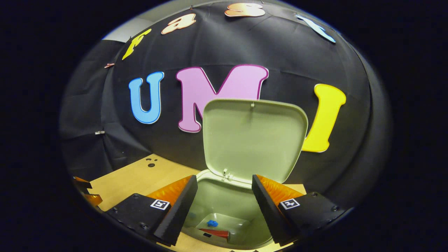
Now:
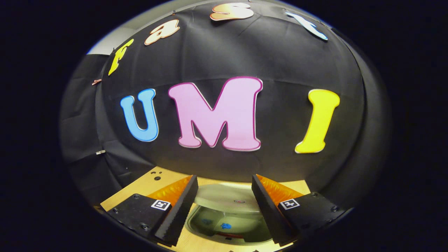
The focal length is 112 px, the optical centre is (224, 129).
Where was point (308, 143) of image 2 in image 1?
[311, 141]
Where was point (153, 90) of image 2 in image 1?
[162, 73]
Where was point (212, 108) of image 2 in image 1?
[217, 92]
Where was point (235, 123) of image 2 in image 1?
hidden
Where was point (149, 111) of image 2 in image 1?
[155, 93]
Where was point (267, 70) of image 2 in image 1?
[274, 61]
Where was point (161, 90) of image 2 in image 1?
[170, 74]
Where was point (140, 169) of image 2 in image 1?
[136, 155]
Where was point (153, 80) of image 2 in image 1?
[163, 64]
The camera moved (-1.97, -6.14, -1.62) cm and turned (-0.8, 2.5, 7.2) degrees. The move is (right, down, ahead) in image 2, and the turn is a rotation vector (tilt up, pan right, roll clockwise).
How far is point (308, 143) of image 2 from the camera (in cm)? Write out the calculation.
Match in image 1: (311, 141)
Lens distortion: too large to triangulate
Estimated depth ≈ 35.9 cm
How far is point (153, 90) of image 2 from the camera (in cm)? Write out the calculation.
Match in image 1: (162, 73)
Lens distortion: too large to triangulate
Estimated depth ≈ 40.2 cm
